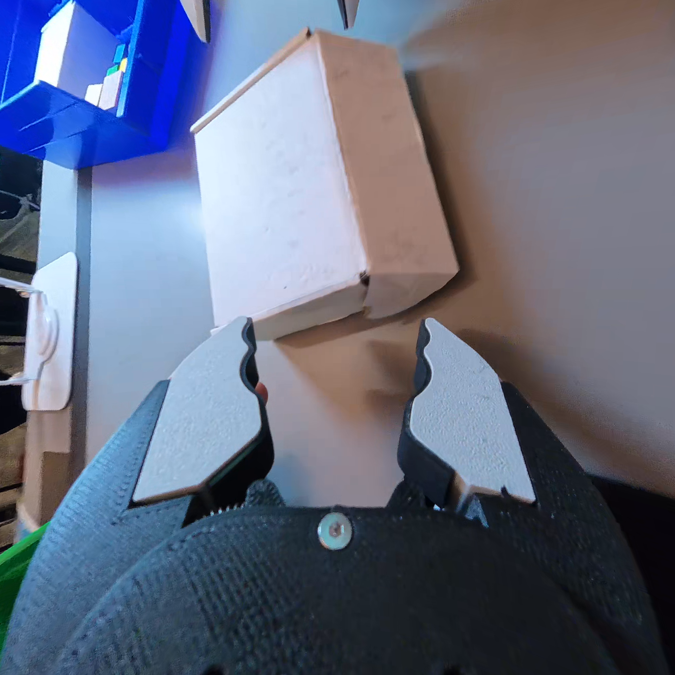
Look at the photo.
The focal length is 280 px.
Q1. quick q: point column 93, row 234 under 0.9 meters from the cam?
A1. yes

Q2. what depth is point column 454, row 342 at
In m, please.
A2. about 0.107 meters

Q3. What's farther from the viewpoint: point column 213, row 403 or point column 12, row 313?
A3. point column 12, row 313

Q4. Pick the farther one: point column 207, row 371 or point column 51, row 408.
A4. point column 51, row 408

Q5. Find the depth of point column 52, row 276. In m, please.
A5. about 0.437 meters

